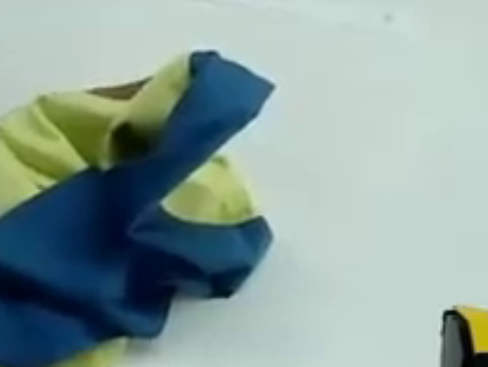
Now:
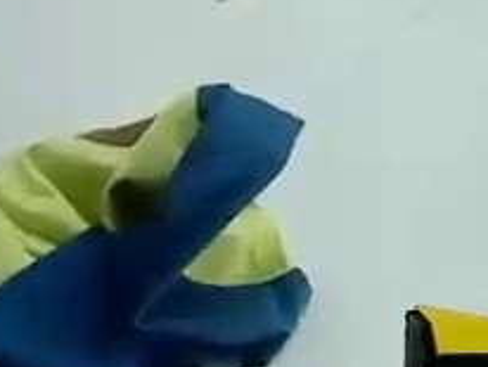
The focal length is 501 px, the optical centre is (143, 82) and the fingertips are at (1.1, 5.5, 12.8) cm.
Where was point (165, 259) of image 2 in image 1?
[157, 182]
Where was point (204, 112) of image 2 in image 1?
[195, 72]
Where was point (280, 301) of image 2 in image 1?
[246, 240]
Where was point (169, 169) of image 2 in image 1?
[163, 116]
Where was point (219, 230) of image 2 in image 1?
[201, 161]
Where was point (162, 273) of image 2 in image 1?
[153, 193]
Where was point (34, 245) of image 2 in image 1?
[39, 179]
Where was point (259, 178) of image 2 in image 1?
[234, 125]
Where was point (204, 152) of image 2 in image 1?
[193, 104]
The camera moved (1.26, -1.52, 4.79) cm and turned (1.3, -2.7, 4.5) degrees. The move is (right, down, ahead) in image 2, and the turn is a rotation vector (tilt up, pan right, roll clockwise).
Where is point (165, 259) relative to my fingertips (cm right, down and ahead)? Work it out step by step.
Same point in image 1: (157, 182)
Lens distortion: too large to triangulate
Depth by eye: about 17.3 cm
Right of the camera: about 0.8 cm
Down from the camera: about 6.4 cm
From the fingertips = (right, down, depth) - fingertips = (0.8, 6.4, 17.3) - (1.1, 5.5, 12.8) = (-0.3, 0.9, 4.5) cm
Between the fingers? no
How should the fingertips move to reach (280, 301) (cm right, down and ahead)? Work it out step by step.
Same point in image 1: (246, 240)
Lens distortion: too large to triangulate
Depth by eye: about 22.7 cm
Right of the camera: about 6.9 cm
Down from the camera: about 11.0 cm
From the fingertips = (right, down, depth) - fingertips = (6.9, 11.0, 22.7) - (1.1, 5.5, 12.8) = (5.8, 5.5, 9.9) cm
Between the fingers? no
